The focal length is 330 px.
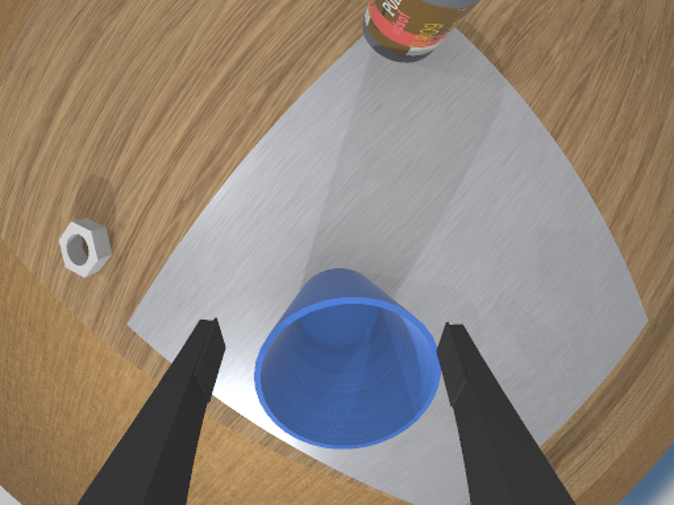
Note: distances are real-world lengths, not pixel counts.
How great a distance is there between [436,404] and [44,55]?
0.479 meters

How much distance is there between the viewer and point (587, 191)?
224 mm

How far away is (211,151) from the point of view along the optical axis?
206mm

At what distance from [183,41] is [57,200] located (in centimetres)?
16.7

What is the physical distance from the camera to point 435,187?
0.219 metres

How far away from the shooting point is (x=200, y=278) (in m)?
0.225

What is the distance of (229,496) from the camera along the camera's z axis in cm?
143.3

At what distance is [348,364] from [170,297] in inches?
5.57

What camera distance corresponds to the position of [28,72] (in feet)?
0.574

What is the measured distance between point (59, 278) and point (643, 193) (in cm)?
56.4

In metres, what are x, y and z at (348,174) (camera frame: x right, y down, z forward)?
(0.007, -0.052, 0.214)

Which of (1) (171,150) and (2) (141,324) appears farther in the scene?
(2) (141,324)

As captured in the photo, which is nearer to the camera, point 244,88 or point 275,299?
point 244,88

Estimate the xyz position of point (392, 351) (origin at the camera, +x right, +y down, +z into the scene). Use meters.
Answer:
(0.035, 0.062, 0.196)

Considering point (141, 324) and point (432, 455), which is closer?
point (141, 324)

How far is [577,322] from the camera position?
0.825 feet

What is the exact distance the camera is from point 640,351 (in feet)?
0.890
